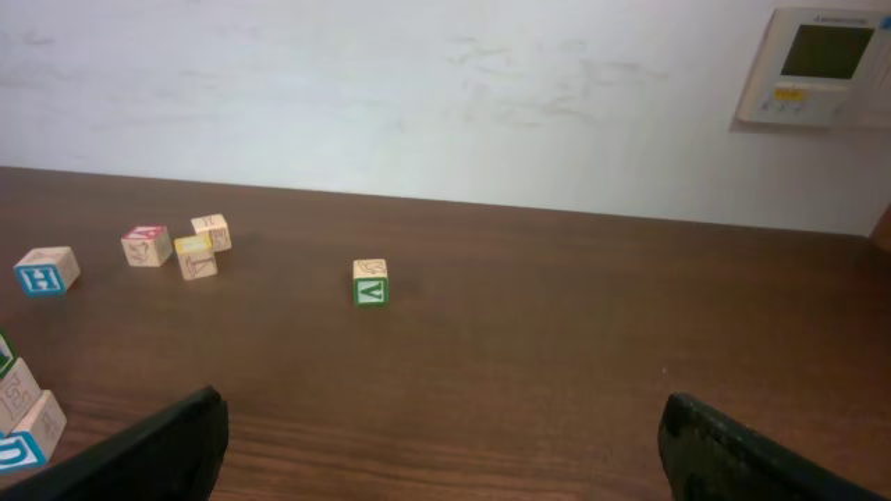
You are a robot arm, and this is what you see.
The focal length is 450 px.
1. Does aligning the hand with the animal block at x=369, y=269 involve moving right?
No
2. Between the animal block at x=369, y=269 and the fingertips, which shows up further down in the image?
In the image, the fingertips appear further down.
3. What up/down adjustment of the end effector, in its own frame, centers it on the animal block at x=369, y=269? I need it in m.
Move the gripper 0.112 m down.
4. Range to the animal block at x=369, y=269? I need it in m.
The depth is 0.403 m.
